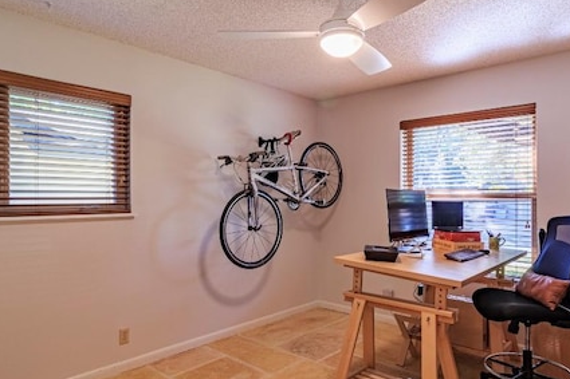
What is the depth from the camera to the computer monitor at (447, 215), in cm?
325.6
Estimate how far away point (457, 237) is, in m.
2.88
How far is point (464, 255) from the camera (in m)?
2.60
